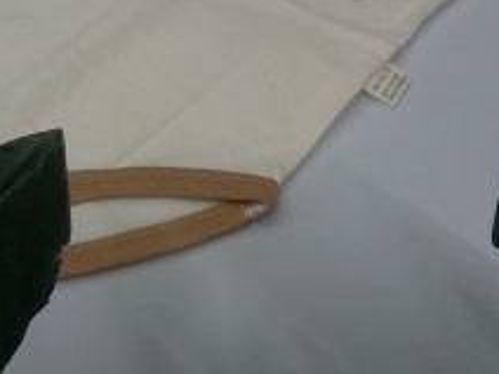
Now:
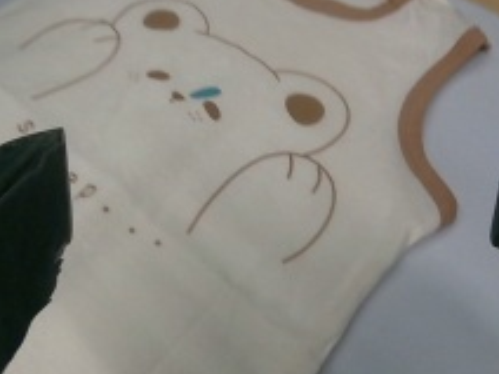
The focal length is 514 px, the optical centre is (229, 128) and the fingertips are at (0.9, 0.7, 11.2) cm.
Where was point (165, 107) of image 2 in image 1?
out of view
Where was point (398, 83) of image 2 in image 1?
out of view
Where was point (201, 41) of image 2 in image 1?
out of view
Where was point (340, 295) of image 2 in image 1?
[407, 14]
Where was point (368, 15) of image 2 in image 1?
out of view
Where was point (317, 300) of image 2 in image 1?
[388, 17]
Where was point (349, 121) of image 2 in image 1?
out of view
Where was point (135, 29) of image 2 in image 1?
out of view
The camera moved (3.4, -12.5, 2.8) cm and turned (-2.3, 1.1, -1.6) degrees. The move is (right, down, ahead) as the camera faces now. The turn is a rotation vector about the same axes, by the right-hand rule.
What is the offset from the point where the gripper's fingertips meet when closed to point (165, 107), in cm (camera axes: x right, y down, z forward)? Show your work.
In image 1: out of view, so can't triangulate
Depth by eye ~ 26.9 cm
Right of the camera = (x - centre x) * depth / focal length = (165 - 229) * 26.9 / 514 = -3.3 cm
Down from the camera = (y - centre y) * depth / focal length = (107 - 128) * 26.9 / 514 = -1.1 cm
From the fingertips = (right, down, depth) - fingertips = (-3.3, -1.1, 26.9) - (0.9, 0.7, 11.2) = (-4.2, -1.8, 15.7) cm
Between the fingers? no
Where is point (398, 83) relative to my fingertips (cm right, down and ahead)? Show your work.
In image 1: out of view, so can't triangulate
Depth by eye ~ 28.3 cm
Right of the camera = (x - centre x) * depth / focal length = (398 - 229) * 28.3 / 514 = 9.3 cm
Down from the camera = (y - centre y) * depth / focal length = (83 - 128) * 28.3 / 514 = -2.5 cm
From the fingertips = (right, down, depth) - fingertips = (9.3, -2.5, 28.3) - (0.9, 0.7, 11.2) = (8.4, -3.2, 17.1) cm
Between the fingers? no
